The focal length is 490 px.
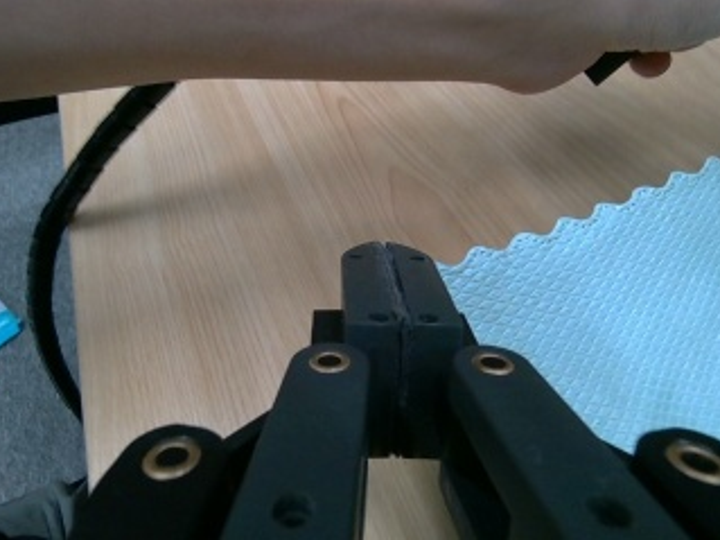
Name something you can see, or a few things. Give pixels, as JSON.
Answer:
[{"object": "black cable", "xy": [39, 294]}]

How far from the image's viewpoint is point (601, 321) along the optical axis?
6.63 inches

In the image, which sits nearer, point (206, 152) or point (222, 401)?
point (222, 401)

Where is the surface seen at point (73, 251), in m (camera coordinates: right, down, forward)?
(-0.117, -0.007, 0.195)

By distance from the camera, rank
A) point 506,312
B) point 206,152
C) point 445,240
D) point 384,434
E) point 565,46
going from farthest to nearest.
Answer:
point 206,152, point 445,240, point 506,312, point 565,46, point 384,434

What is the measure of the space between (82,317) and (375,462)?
4.63 inches

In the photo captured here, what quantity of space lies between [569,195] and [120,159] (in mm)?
204

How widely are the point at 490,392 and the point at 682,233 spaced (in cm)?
16.4

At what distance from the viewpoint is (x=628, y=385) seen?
157 mm

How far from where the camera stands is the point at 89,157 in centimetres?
18.4

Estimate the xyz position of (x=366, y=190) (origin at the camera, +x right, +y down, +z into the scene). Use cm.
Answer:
(0.3, -3.4, 21.3)

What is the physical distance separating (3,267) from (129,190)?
3.313ft

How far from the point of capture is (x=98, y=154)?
0.183m

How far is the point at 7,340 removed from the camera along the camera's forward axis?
884 mm

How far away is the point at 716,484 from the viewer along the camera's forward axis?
0.055 meters

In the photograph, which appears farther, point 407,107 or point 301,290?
point 407,107

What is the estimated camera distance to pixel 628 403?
0.503 ft

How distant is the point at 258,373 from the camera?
6.36 inches
